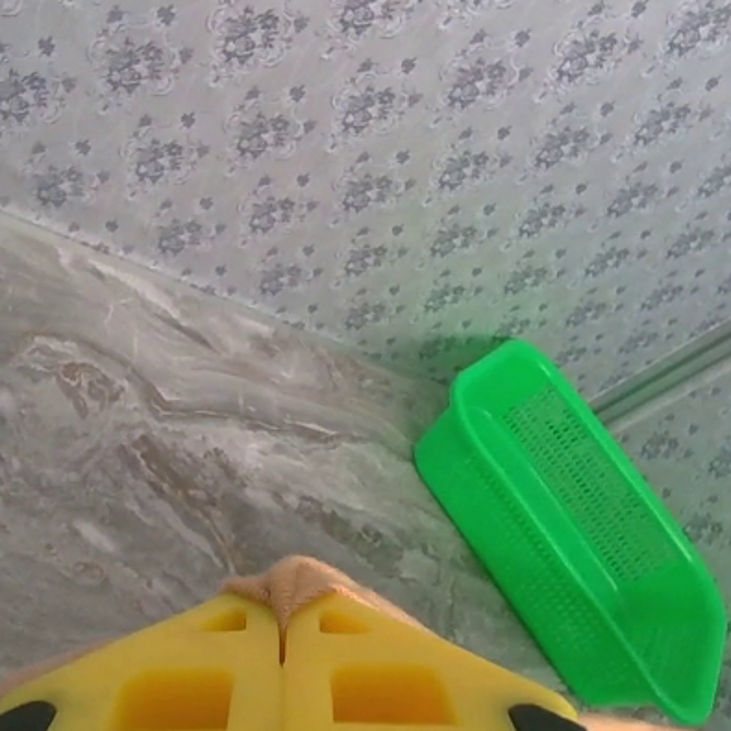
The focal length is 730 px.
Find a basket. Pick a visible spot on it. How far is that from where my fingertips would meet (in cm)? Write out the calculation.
Where the fingertips would meet: pixel (280, 629), depth ≈ 9.3 cm
Basket: pixel (509, 502), depth ≈ 65.8 cm
Ahead = object depth − fingertip depth = 65.8 − 9.3 = 56.5 cm
Right of the fingertips ≈ 21.6 cm
Down from the fingertips ≈ 9.8 cm
Total distance = √(ahead² + right² + down²) = √(56.5² + 21.6² + 9.8²) = 61.3 cm
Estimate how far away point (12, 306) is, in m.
0.55
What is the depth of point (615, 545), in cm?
84.6
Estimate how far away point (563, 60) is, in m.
0.56
